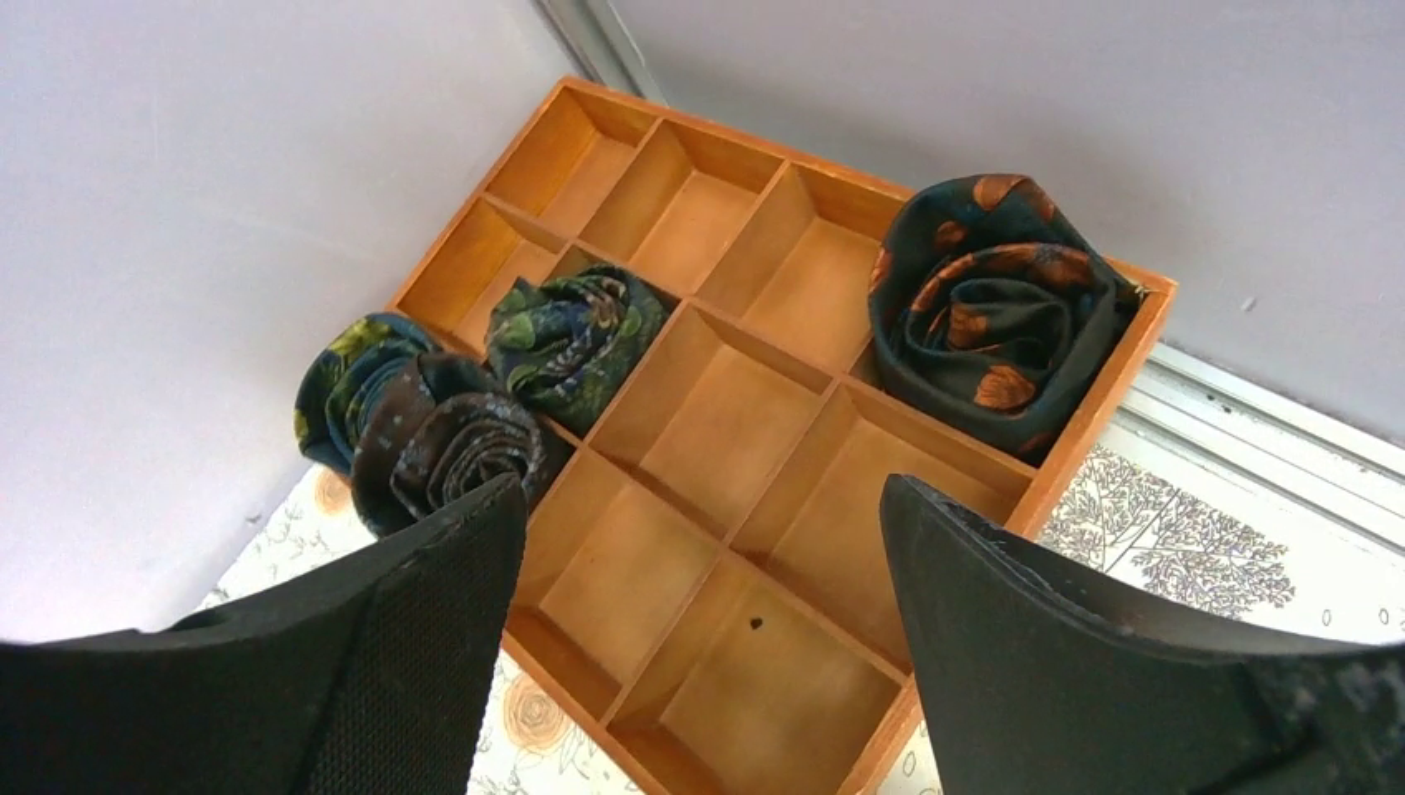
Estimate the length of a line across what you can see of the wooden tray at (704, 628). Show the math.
Physical size ≈ 25.8 cm
Opposite edges: (546, 690), (864, 175)
Size in pixels = sqrt((864 - 546)^2 + (690 - 175)^2) = 605 px
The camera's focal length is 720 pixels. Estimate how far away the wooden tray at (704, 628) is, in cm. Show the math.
Distance = focal length * physical size / size in pixels = 720 * 25.8 / 605 = 30.7 cm
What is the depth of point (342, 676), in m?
0.076
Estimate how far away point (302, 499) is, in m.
0.448
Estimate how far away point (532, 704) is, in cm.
34.0
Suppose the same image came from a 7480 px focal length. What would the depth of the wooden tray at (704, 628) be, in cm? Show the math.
Distance = focal length * physical size / size in pixels = 7480 * 25.8 / 605 = 319.0 cm
